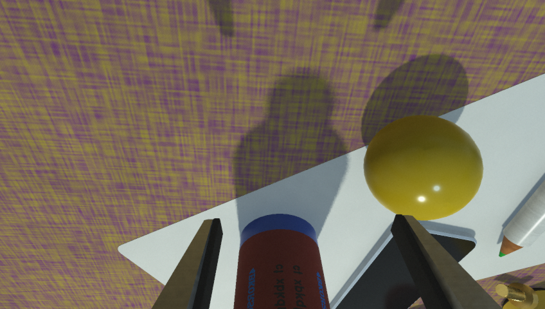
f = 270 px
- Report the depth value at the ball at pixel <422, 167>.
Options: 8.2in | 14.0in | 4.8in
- 4.8in
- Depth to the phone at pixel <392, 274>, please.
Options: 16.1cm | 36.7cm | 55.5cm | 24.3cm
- 24.3cm
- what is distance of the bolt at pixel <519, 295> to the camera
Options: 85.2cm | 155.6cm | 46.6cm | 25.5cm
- 25.5cm
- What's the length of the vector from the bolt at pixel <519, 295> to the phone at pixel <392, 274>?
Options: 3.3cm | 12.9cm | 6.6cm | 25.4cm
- 12.9cm
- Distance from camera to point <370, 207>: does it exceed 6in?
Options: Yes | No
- Yes
